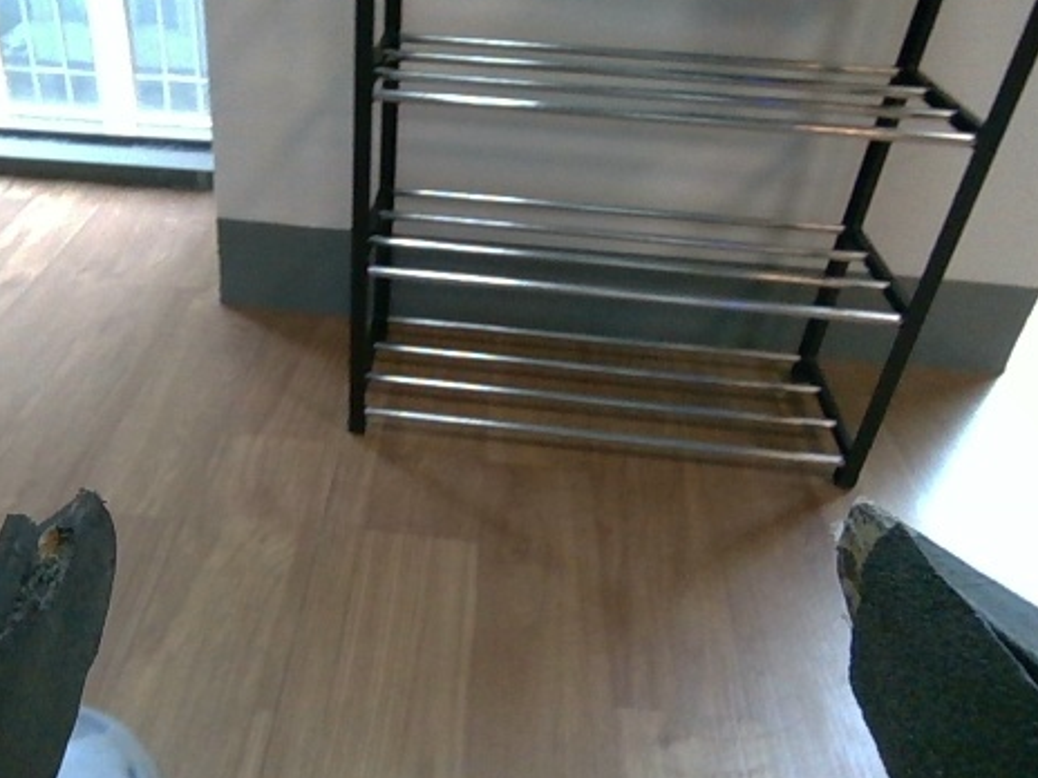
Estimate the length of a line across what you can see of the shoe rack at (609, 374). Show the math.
Real size ≈ 48.7 cm
Opposite edges: (355, 109), (987, 175)
Size in pixels = √((987 − 355)² + (175 − 109)²) = 635 px
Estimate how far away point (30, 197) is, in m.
1.420
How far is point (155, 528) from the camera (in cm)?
80.2
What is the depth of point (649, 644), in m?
0.707
